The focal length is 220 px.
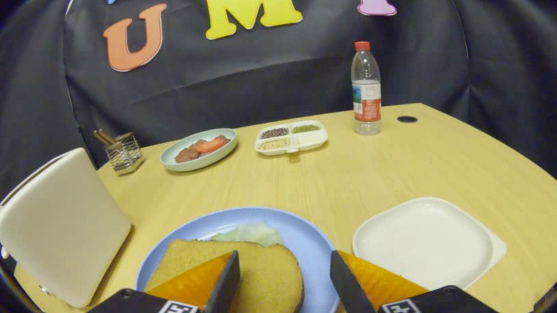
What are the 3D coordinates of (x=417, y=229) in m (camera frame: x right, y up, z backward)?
(0.150, -0.092, -0.192)

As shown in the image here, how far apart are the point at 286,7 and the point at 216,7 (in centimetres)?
25.9

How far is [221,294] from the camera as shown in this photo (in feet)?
0.289

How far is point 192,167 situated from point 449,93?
0.997 meters

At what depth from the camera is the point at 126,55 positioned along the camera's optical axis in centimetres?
65.0

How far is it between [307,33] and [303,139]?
499 millimetres

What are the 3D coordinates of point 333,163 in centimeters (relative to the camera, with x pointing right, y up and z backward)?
(10.0, -1.5, -39.1)

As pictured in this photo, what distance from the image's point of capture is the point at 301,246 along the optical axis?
0.638 ft

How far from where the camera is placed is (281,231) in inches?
8.61

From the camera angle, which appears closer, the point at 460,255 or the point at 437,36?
the point at 460,255

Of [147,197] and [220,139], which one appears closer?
[147,197]

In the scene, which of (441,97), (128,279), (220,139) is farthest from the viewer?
(441,97)

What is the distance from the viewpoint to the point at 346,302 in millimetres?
92

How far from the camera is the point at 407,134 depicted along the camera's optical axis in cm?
44.1

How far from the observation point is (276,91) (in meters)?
0.756

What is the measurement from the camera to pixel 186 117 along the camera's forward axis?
778 millimetres

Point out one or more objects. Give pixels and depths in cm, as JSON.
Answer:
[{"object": "top bread slice", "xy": [257, 278], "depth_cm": 13.3}]

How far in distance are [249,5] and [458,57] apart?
0.886m
